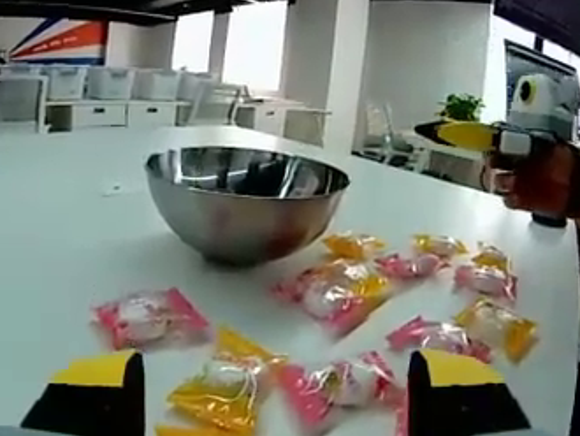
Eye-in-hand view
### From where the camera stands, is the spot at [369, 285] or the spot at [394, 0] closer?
the spot at [369, 285]

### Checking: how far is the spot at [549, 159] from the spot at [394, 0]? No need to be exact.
roughly 528 cm

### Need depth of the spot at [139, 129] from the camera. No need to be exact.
roughly 111 cm

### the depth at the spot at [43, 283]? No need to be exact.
roughly 26 cm

